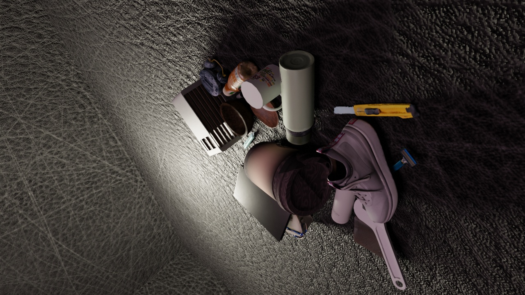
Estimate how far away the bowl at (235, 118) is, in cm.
113.9
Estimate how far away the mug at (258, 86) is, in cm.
92.3
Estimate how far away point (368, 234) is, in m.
1.012
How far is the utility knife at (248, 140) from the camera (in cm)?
123.7
